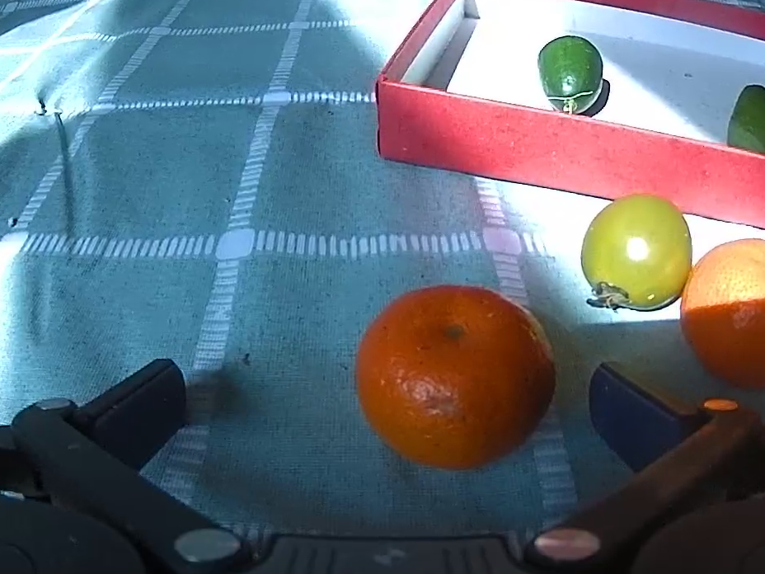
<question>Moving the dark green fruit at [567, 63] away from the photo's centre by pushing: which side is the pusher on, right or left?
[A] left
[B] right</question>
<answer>A</answer>
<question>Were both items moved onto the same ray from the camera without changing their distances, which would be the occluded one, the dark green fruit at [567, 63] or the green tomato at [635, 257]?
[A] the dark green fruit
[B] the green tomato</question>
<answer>A</answer>
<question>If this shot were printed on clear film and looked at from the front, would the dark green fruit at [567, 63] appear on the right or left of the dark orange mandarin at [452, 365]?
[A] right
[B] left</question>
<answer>A</answer>
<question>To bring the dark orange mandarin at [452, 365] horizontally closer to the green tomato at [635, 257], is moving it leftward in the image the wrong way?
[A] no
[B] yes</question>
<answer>B</answer>
